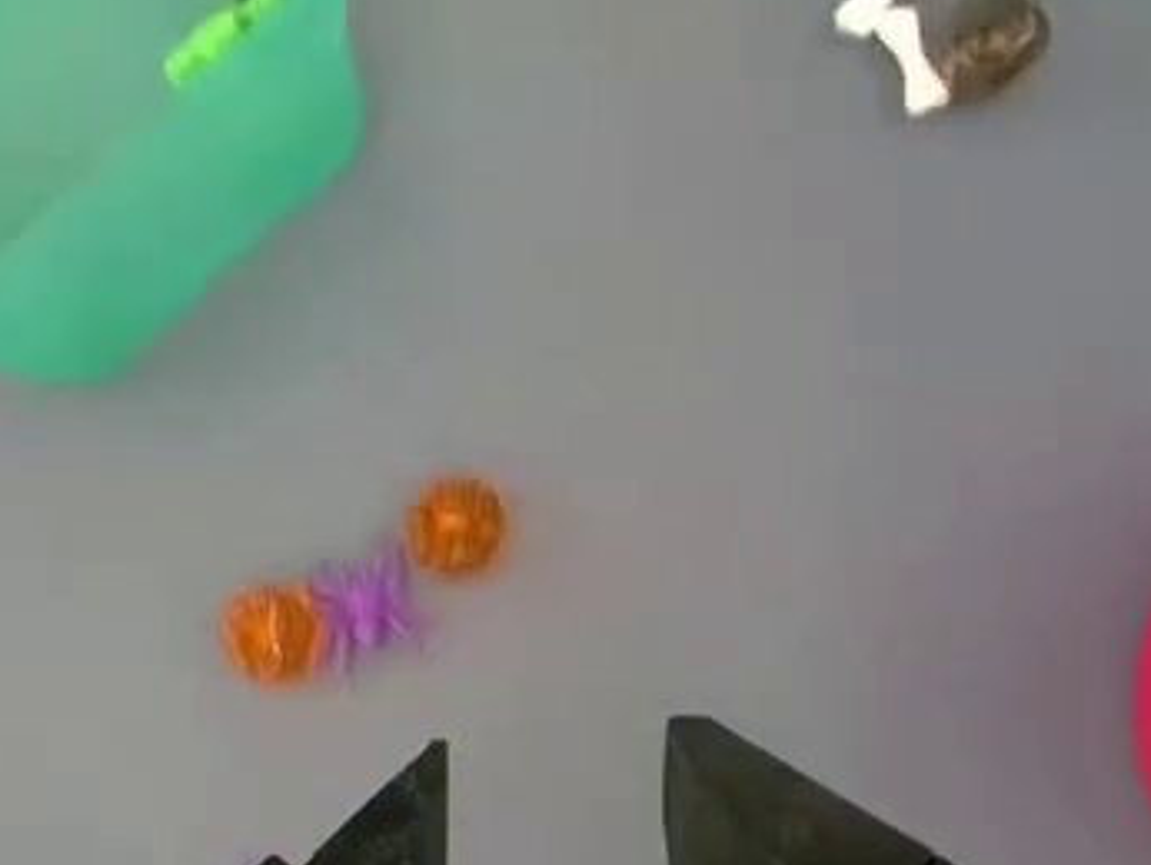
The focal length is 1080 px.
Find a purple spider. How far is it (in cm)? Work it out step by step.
Pixel: (364, 590)
Edges: (355, 563), (380, 646)
Span in the image = sqrt((380 - 355)**2 + (646 - 563)**2) = 87 px
True span ~ 2.0 cm
Distance = focal length * true span / span in the image = 1080 * 2.0 / 87 = 24.8 cm
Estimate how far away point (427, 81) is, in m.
0.269
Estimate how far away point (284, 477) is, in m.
0.264
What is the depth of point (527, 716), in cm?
24.5
